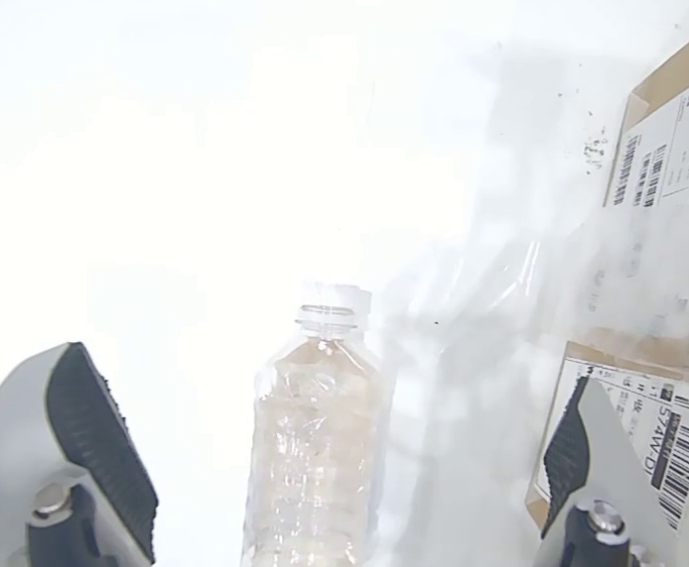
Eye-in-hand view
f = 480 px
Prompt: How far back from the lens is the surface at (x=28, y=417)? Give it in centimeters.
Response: ~9cm.

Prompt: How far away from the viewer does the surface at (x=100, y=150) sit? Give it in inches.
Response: ~11in.

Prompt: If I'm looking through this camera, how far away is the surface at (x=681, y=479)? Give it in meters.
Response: ~0.14m.

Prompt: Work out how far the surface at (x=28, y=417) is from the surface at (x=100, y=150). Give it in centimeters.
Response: ~23cm.

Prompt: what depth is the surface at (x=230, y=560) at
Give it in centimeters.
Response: ~28cm.

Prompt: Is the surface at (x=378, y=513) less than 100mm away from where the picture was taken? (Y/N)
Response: N.

